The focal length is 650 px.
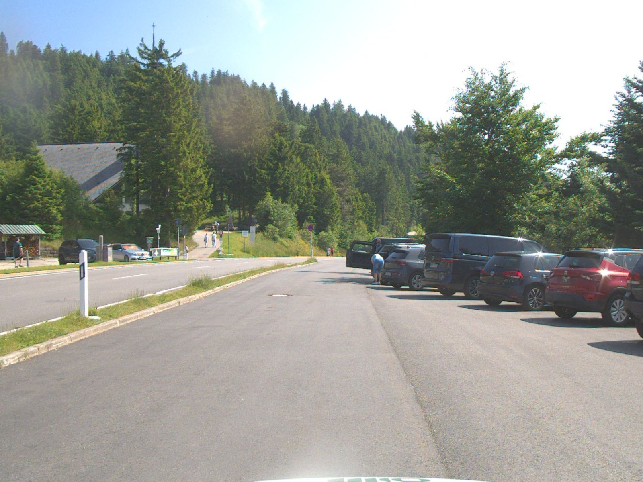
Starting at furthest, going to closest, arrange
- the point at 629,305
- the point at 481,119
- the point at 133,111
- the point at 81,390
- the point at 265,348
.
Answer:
the point at 133,111 → the point at 481,119 → the point at 629,305 → the point at 265,348 → the point at 81,390

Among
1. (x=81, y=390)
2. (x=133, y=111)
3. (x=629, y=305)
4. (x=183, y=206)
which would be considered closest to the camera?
(x=81, y=390)

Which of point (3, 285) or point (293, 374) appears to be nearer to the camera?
point (293, 374)

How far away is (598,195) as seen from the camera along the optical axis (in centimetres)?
2387

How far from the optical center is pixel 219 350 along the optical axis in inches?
360

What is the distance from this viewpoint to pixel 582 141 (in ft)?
94.3

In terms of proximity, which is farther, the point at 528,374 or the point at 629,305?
the point at 629,305

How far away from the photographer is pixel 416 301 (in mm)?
17674

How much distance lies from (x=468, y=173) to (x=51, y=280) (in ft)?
58.3

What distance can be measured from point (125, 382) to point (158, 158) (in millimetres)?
64387

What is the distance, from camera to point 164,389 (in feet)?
22.0

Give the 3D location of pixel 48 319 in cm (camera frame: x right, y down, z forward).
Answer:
(-512, 140, 1238)

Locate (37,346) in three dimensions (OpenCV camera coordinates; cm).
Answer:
(-379, 134, 883)

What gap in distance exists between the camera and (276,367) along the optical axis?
7.93 meters

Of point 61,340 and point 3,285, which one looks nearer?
point 61,340

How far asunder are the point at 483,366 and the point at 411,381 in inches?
59.6

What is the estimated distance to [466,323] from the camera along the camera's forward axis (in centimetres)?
1263

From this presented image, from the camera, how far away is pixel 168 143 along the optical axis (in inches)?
2739

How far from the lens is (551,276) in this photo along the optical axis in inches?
555

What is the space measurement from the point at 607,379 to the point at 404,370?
234 centimetres

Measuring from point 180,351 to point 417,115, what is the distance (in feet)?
107

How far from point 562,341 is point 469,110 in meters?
20.6

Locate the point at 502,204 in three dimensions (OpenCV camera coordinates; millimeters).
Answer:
(8337, -1589, 29515)
